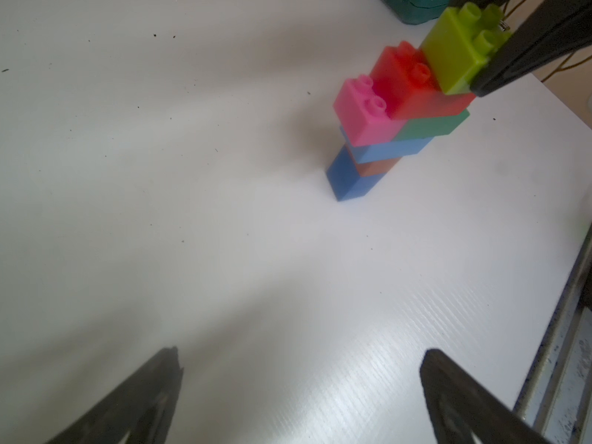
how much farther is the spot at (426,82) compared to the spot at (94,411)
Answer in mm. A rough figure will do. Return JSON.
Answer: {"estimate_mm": 68}
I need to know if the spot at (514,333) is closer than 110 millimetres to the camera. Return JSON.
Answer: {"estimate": false}
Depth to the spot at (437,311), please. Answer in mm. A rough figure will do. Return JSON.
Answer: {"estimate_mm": 207}
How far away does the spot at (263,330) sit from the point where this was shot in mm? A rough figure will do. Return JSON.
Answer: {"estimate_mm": 169}
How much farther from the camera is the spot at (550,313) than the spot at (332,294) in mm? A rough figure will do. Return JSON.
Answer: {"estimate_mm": 47}
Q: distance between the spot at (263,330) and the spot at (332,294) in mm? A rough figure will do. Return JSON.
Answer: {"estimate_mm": 56}
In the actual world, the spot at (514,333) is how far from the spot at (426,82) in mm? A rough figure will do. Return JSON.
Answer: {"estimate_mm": 223}
